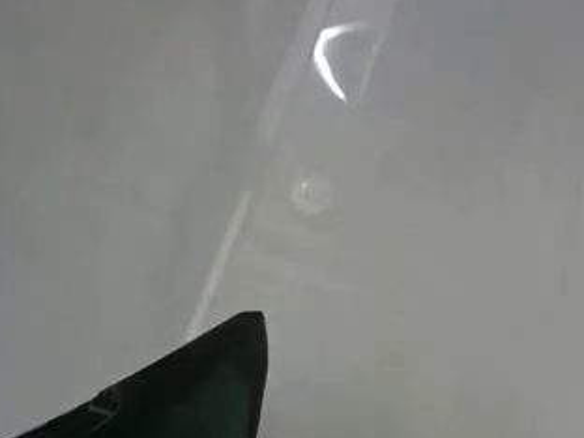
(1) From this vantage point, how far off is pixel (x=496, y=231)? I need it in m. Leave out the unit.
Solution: 0.275
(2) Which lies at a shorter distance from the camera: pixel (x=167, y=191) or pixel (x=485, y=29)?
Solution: pixel (x=167, y=191)
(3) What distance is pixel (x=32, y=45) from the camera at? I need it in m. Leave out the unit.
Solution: 0.286
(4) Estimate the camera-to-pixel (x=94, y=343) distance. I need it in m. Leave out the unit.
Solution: 0.244
